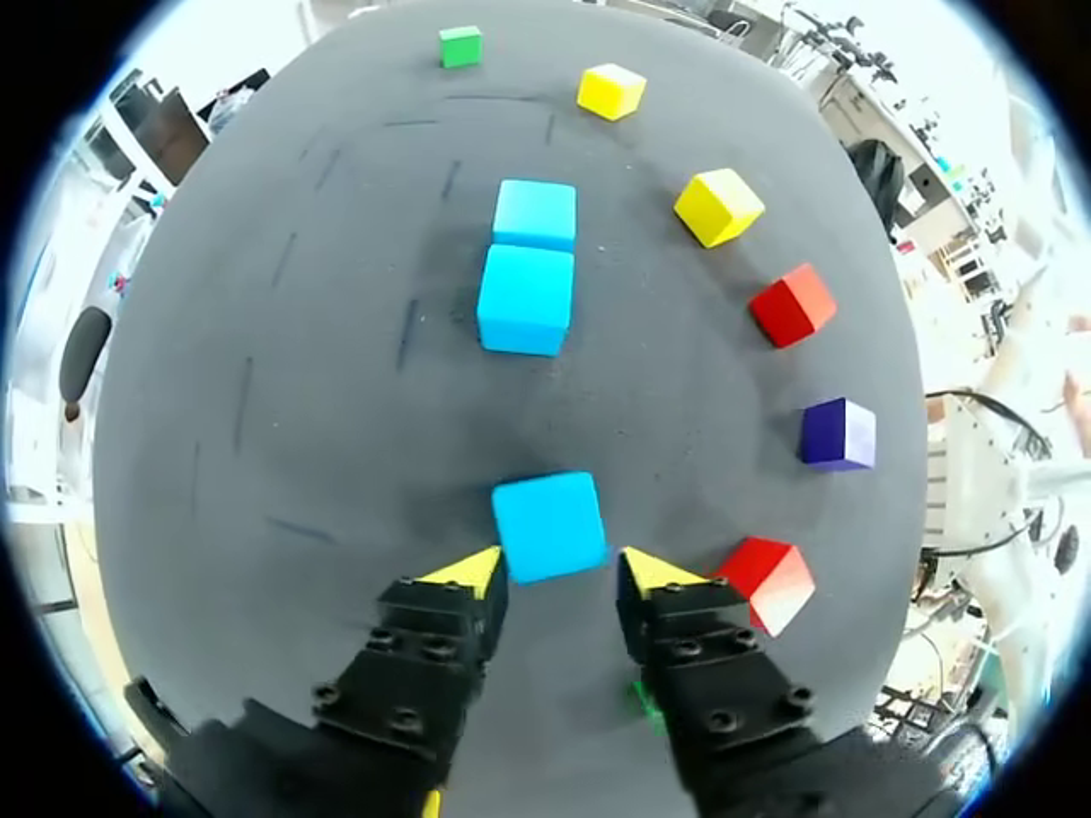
Jaw opening for the blue cube? -> 3.1 centimeters
i need the depth for the blue cube -> 10.3 centimeters
